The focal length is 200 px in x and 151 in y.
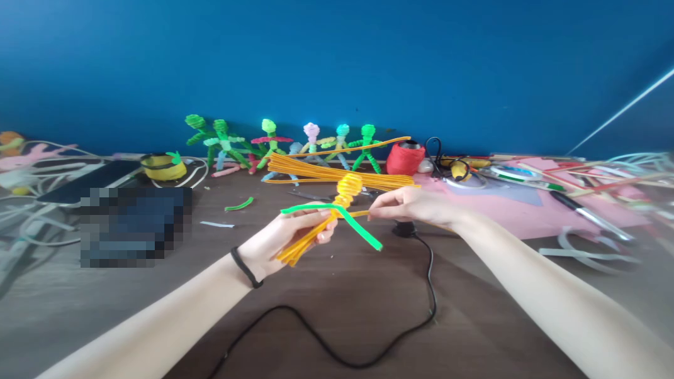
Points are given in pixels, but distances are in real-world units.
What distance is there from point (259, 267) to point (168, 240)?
7.36 inches

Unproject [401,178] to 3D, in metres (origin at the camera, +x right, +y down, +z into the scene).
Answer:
(0.132, -0.032, 0.416)

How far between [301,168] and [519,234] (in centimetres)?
40.6

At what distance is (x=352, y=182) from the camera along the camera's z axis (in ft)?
0.71

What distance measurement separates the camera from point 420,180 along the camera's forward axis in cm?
43.7

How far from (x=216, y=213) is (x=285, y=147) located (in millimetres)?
216

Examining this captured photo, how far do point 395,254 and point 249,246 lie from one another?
0.631 feet

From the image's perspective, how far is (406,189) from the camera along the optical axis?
27.3cm

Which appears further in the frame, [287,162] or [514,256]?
[287,162]

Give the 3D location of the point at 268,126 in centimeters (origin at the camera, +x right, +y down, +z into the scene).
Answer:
(-13.1, -16.1, 37.5)

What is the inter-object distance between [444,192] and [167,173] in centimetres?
52.5

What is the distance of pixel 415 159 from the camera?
1.304 ft

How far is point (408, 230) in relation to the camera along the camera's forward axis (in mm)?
308

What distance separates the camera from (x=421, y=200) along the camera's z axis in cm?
25.4

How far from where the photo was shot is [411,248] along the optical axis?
0.29 metres

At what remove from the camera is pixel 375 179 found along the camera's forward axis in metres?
0.42

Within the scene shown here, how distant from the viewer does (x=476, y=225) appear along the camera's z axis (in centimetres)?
22.3

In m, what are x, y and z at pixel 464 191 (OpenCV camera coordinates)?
(0.254, 0.002, 0.405)

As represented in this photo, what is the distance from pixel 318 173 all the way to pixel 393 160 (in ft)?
0.53
